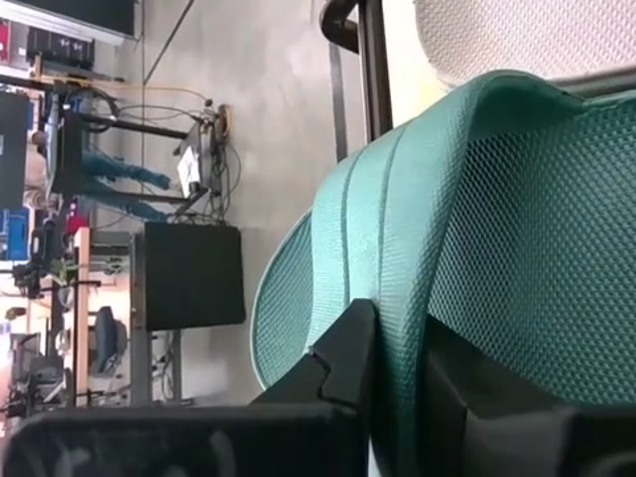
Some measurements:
Checking: how far is the spot at pixel (179, 358) from the spot at pixel (58, 334)? Use metres. Format: JSON
Answer: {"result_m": 0.76}
Checking: how far is the spot at pixel (255, 155) from the spot at pixel (269, 237)? Use metres. Format: JSON
Answer: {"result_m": 0.54}
Checking: how far is the spot at pixel (147, 51) from the spot at pixel (577, 237)? Use metres. Format: JSON
Answer: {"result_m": 5.11}
how far past the spot at pixel (545, 243) is the spot at pixel (58, 334), depth-wise
Use metres. Format: JSON
Answer: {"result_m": 2.71}
What distance separates the spot at pixel (255, 155) from the camera? Use metres. Format: JSON
Answer: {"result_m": 2.61}
I want the one farther from the camera, the spot at pixel (577, 237) or the spot at pixel (269, 237). Format: JSON
Answer: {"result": "spot at pixel (269, 237)"}
Camera-to-spot at pixel (147, 51) range? Use metres. Format: JSON
Answer: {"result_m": 4.48}
